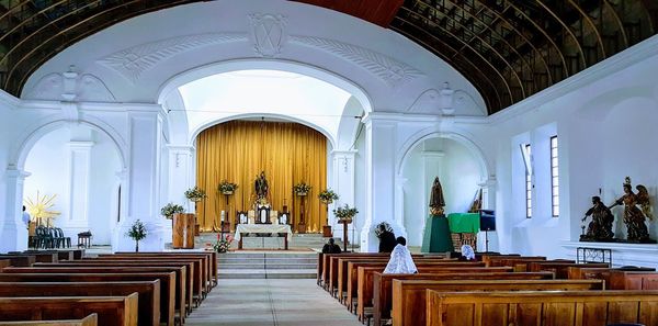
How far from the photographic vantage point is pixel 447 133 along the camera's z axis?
17.2 metres

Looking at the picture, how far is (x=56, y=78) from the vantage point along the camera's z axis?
51.7 ft

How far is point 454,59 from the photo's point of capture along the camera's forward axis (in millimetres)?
16938

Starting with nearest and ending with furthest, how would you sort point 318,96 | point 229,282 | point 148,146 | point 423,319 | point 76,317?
point 76,317
point 423,319
point 229,282
point 148,146
point 318,96

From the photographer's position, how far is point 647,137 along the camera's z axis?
1166cm

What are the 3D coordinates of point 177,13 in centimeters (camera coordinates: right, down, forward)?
(-365, -358, 1573)

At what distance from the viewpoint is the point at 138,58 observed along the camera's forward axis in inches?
631

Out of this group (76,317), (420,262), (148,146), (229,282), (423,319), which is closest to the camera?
(76,317)

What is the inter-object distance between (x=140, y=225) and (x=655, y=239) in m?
10.8

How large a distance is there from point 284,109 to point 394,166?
6.93 metres

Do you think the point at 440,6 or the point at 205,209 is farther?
the point at 205,209

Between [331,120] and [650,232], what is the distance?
13241mm

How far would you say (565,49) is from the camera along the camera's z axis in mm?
13578

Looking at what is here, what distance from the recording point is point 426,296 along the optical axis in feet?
18.7

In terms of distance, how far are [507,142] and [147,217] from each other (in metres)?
9.03

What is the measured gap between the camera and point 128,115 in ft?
52.3

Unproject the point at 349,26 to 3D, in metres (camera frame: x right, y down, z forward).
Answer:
(0.51, -3.40, 16.41)

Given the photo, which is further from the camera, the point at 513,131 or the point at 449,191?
the point at 449,191

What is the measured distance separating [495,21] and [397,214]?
5.38m

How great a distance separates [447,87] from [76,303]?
44.7ft

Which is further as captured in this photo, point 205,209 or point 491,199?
point 205,209

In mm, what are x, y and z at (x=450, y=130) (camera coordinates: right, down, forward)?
(3175, -862, 17172)

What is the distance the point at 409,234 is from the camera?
22188 mm
